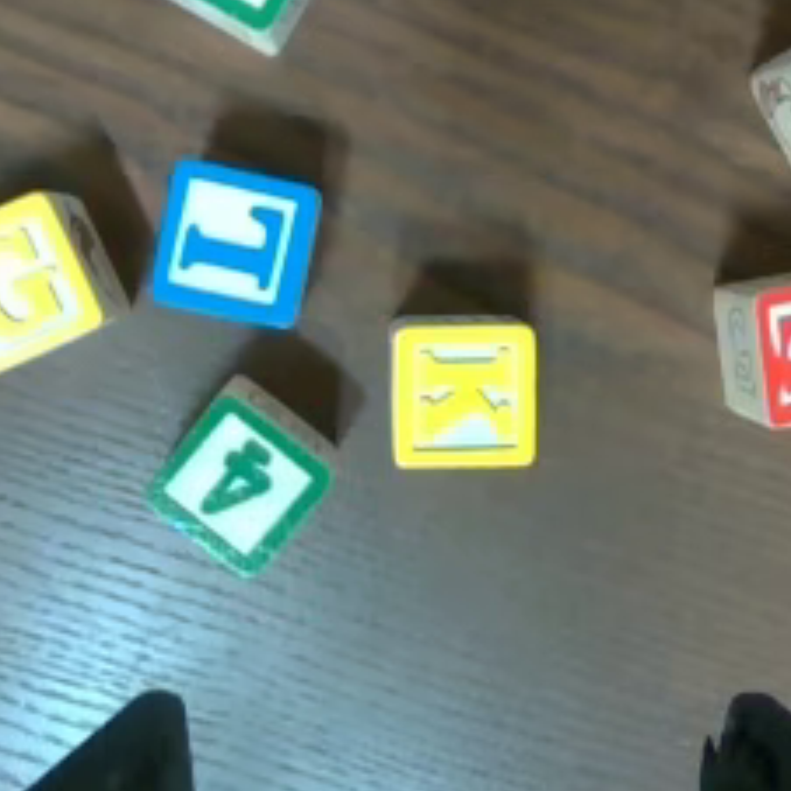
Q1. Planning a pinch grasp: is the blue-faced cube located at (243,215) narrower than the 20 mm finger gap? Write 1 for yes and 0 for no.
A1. 0

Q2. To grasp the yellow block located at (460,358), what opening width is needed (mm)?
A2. 30 mm.

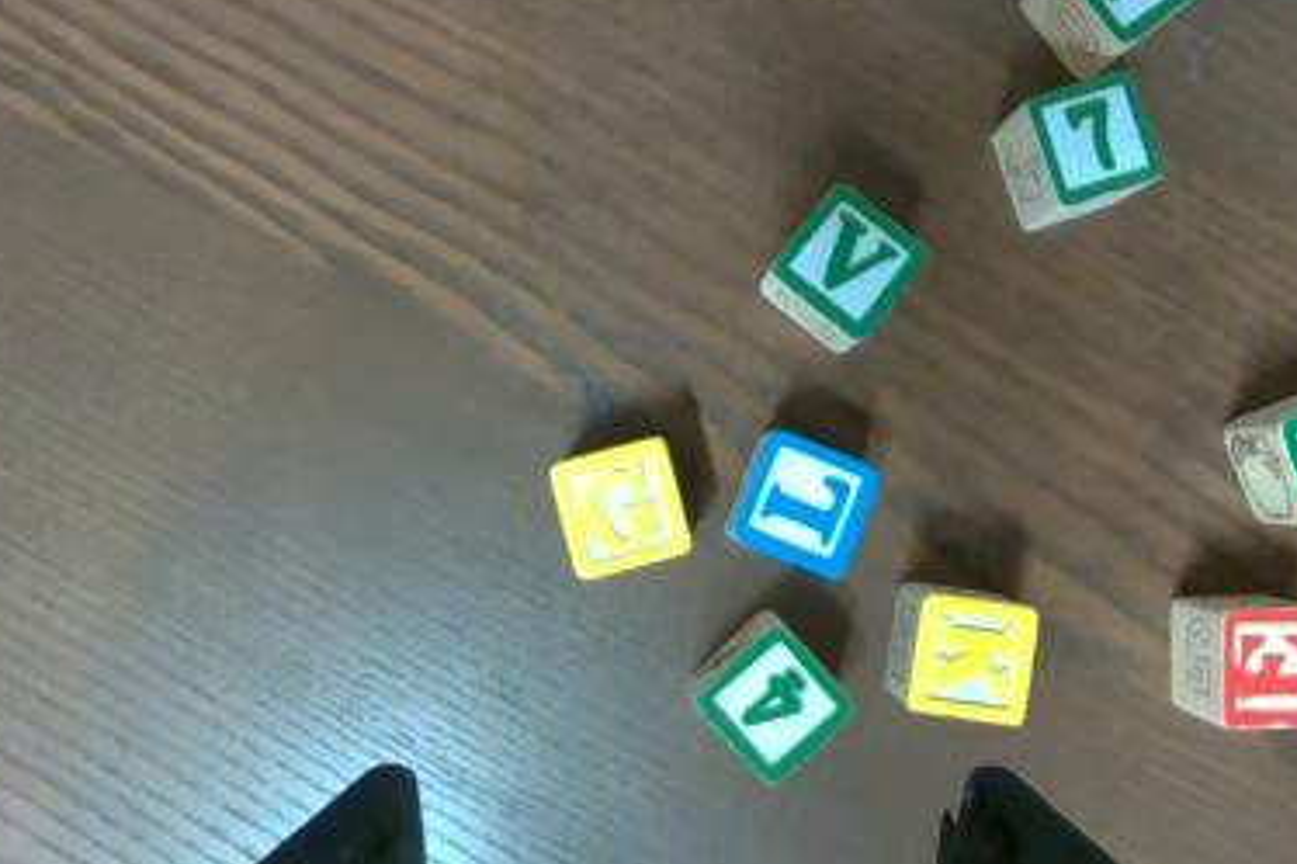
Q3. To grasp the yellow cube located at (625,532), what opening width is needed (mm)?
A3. 30 mm.

